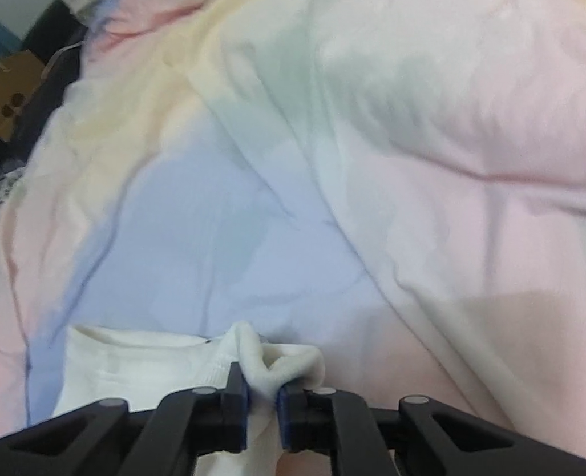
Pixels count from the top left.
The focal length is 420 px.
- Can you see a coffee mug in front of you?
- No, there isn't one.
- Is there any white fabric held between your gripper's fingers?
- Yes, a piece of white fabric is bunched up between them.
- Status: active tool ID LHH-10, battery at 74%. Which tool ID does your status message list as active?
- The active tool ID is LHH-10.
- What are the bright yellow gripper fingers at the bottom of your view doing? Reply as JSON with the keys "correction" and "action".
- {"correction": "the gripper fingers are black, not bright yellow", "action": "pinching white cloth"}
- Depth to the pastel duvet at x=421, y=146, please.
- Roughly 0.20 meters
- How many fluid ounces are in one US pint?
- There are 16 US fluid ounces in one US pint.
